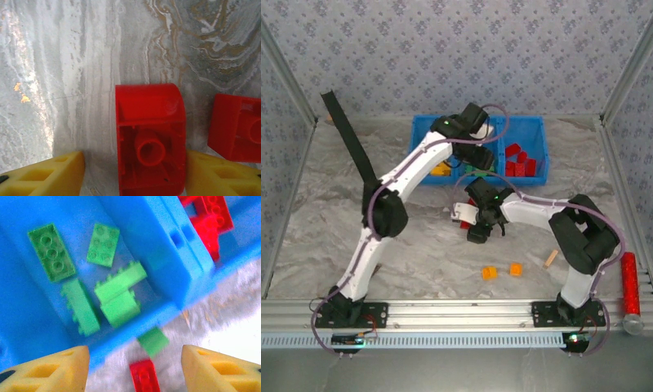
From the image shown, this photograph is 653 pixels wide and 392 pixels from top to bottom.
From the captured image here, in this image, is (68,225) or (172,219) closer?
(172,219)

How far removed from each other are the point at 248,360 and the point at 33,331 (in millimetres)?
299

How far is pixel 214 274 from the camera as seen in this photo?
0.591ft

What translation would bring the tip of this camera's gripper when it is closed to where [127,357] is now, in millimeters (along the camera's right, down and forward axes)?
(-9, 54, 130)

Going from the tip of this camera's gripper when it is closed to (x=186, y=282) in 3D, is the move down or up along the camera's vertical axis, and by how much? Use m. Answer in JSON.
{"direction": "up", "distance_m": 0.045}

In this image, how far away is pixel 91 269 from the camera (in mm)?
212

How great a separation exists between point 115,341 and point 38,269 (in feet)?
0.446

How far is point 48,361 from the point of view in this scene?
72 mm

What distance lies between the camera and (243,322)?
0.812ft

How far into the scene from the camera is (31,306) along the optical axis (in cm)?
15.2

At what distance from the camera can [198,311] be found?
237 millimetres

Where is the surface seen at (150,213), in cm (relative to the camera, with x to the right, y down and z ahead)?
(1.3, -5.9, 11.6)

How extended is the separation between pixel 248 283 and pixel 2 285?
1.025ft

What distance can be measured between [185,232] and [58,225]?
0.168 meters

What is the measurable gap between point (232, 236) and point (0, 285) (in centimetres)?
29.2

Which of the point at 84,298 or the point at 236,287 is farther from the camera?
the point at 236,287

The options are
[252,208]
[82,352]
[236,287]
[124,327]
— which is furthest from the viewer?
[236,287]

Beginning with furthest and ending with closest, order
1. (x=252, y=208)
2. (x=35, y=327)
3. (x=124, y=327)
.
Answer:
(x=252, y=208)
(x=124, y=327)
(x=35, y=327)

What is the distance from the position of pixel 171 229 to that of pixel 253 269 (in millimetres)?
212

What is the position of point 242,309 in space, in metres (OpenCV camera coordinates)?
(0.172, 0.023, 0.247)

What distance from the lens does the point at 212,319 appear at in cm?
24.0

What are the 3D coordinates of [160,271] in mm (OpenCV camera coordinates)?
(28, -23, 164)

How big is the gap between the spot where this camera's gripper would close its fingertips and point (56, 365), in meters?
0.042

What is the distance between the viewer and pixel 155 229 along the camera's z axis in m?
0.124

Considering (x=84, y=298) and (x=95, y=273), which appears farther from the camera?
(x=95, y=273)

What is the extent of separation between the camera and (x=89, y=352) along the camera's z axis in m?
0.168

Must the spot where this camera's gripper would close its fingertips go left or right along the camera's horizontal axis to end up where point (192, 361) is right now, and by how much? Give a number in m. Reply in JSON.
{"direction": "right", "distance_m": 0.028}
